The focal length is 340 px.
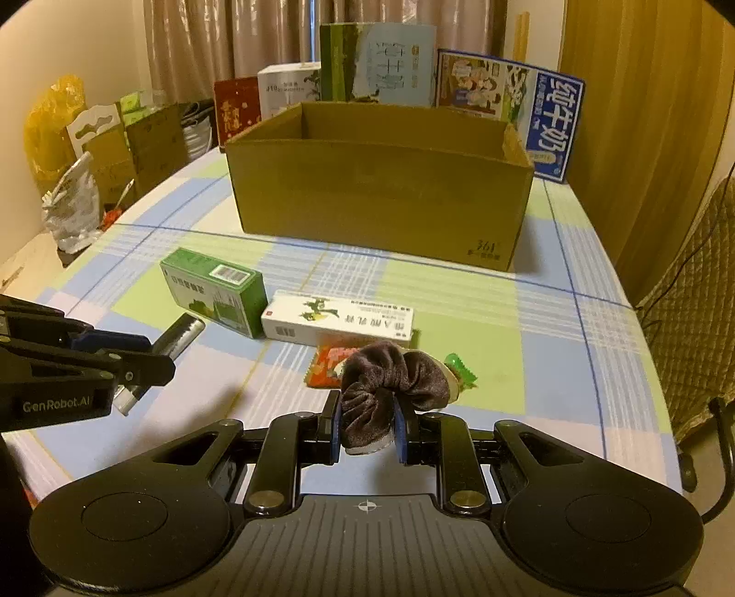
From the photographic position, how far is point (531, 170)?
0.281m

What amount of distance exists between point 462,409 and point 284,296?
180 millimetres

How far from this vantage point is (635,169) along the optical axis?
57.6 cm

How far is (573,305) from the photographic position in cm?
33.9

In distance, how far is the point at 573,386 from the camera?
263 mm

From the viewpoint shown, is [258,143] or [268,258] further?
[268,258]

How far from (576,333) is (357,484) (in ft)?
0.856

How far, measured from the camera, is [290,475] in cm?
6.5

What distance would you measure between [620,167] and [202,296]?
0.870 metres

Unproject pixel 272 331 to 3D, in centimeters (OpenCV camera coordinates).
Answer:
(-8.2, 1.2, 29.4)

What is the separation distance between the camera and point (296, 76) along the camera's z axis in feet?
1.741

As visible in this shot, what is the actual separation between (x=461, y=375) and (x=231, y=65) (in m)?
1.797

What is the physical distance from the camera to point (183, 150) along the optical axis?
127.7 centimetres

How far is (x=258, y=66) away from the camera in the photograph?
50.45 inches

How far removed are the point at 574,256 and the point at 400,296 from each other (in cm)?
26.3

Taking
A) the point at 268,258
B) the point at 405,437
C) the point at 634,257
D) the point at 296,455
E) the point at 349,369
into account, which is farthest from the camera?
the point at 634,257

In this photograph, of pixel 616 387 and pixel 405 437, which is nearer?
pixel 405 437

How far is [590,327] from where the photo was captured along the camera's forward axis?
12.37 inches

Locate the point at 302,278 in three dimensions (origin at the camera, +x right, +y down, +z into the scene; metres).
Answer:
(-0.070, -0.043, 0.367)

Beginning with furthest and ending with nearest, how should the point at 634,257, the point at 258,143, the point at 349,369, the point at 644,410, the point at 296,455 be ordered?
the point at 634,257
the point at 258,143
the point at 644,410
the point at 349,369
the point at 296,455

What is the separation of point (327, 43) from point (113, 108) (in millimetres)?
1375

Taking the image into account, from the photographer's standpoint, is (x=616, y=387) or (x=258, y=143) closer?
(x=616, y=387)

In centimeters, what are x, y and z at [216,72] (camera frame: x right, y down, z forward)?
(-75.0, -122.4, 126.9)
